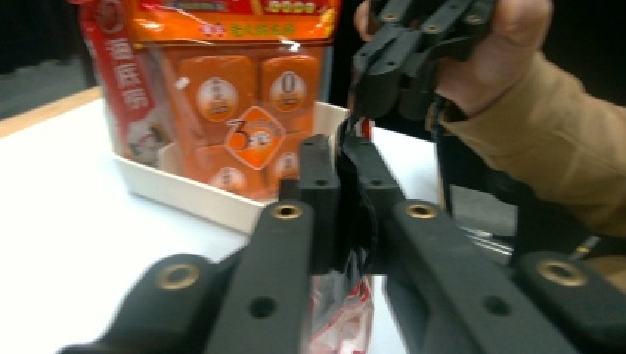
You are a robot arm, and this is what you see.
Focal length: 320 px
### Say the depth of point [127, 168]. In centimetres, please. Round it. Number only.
29

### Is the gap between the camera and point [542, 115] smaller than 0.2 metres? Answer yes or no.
No

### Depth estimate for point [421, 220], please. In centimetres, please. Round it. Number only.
7

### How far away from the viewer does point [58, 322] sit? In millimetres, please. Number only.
216

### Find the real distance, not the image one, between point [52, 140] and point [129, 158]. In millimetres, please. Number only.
170

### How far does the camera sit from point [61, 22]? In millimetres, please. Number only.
2075

